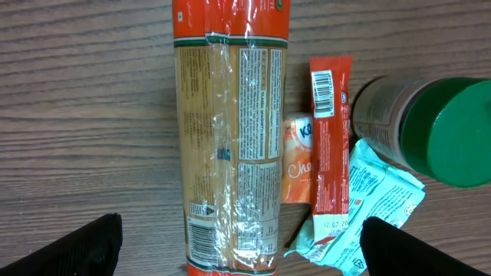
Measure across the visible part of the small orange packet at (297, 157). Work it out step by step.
Actual span ~ 7.4 cm
Endpoints: (296, 202), (299, 114)
Span in the image = sqrt((299 - 296)**2 + (202 - 114)**2) = 88 px
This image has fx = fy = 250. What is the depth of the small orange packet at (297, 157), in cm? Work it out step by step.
Depth = focal length * actual span / span in the image = 250 * 7.4 / 88 = 21.0 cm
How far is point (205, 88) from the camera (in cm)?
16.8
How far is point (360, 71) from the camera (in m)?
0.212
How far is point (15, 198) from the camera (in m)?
0.203
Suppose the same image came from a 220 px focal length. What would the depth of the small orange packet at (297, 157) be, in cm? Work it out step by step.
Depth = focal length * actual span / span in the image = 220 * 7.4 / 88 = 18.5 cm
